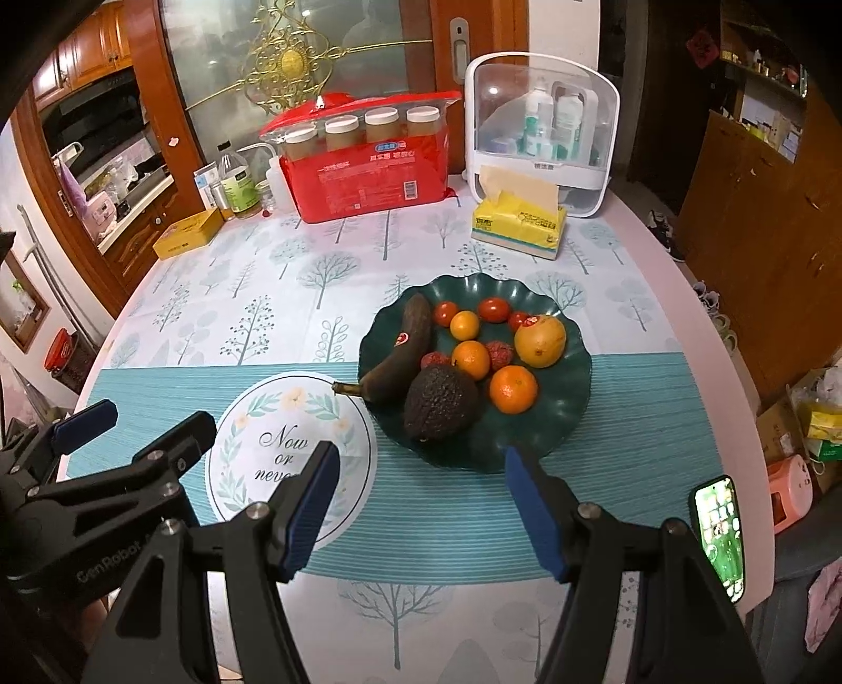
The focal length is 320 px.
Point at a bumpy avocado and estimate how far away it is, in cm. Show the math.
Pixel: (440, 403)
Opposite edges: (437, 362), (444, 439)
Size in pixels = √((444 - 437)² + (439 - 362)²) = 77 px
Real size ≈ 6.6 cm
Distance = focal length · real size / size in pixels = 320 · 6.6 / 77 = 27.4 cm
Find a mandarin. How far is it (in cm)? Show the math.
Pixel: (513, 390)
Opposite edges: (513, 365), (513, 414)
Size in pixels = 414 - 365 = 49 px
Real size ≈ 4.5 cm
Distance = focal length · real size / size in pixels = 320 · 4.5 / 49 = 29.4 cm
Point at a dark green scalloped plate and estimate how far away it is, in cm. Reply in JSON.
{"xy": [571, 400], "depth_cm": 28.0}
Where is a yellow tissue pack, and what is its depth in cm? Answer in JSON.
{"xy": [519, 224], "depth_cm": 41.1}
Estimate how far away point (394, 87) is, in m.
0.509
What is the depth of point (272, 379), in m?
0.348
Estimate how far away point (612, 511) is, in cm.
23.5
